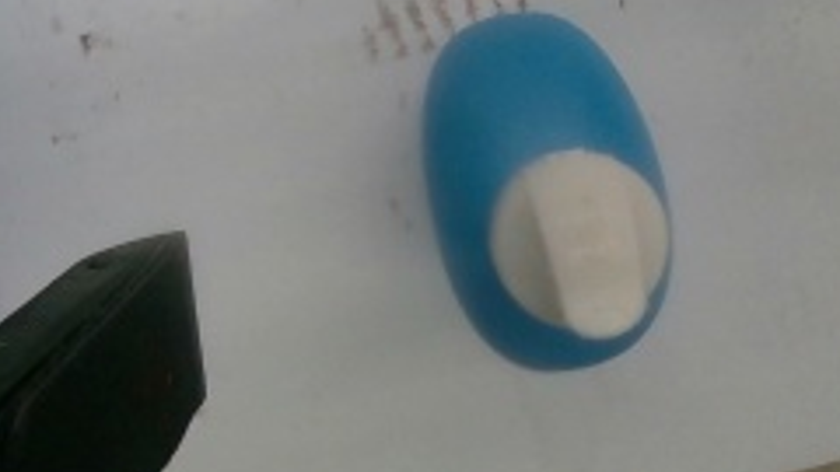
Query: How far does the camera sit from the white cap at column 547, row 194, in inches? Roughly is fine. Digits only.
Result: 5
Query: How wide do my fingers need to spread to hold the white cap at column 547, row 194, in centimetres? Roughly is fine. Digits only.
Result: 3
